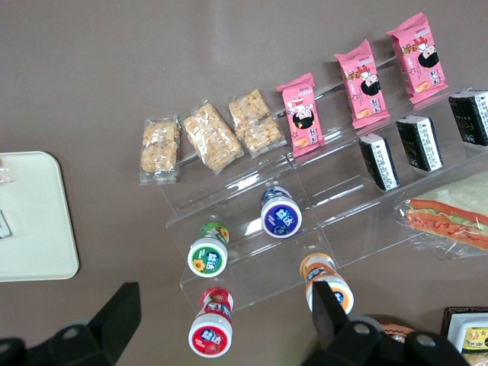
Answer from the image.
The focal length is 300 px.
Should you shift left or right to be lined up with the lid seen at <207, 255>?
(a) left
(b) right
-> (a)
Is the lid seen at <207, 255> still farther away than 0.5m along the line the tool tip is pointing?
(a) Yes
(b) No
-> (b)
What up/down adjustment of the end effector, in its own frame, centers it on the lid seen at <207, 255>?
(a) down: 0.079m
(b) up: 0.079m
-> (a)
